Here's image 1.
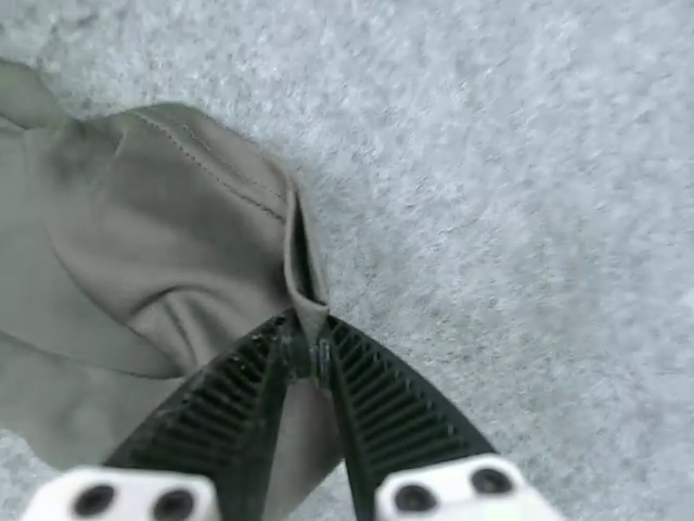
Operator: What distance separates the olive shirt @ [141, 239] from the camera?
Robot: ~0.155 m
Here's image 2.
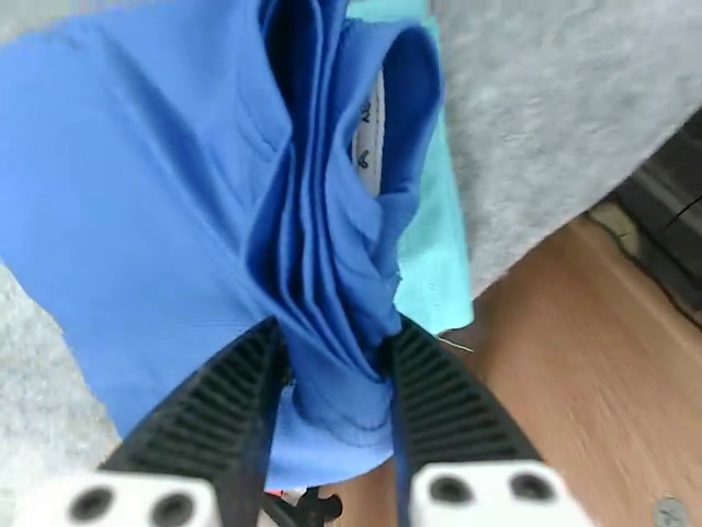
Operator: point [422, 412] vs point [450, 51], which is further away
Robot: Point [450, 51]
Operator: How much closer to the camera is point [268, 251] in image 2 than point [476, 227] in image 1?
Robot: 0.076 m
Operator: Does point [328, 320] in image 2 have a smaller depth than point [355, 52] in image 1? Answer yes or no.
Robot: Yes
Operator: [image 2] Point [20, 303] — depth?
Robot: ~0.238 m
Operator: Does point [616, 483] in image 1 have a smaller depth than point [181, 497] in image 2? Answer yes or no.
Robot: No
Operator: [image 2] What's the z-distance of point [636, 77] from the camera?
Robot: ~0.172 m
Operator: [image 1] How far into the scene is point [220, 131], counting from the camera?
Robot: ~0.159 m
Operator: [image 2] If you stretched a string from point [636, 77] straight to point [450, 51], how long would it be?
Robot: ~0.065 m
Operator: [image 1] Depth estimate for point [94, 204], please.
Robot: ~0.153 m
